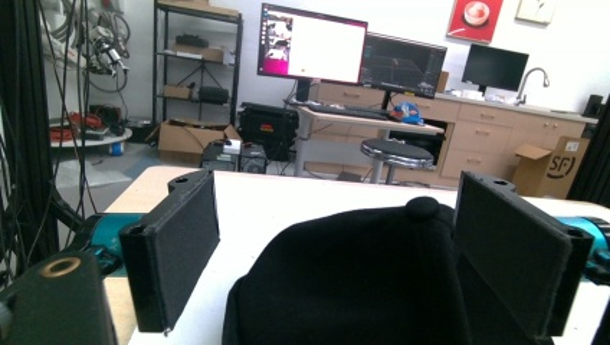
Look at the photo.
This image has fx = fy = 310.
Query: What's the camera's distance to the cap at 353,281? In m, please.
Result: 0.16
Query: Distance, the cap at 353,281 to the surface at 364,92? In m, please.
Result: 2.75
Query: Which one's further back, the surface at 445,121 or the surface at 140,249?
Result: surface at 445,121
